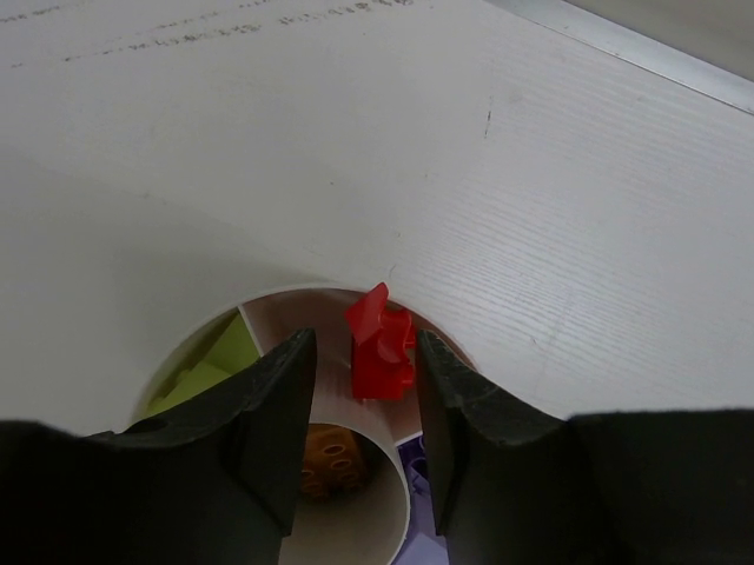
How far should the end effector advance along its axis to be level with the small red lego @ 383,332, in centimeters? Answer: Approximately 1.1 centimeters.
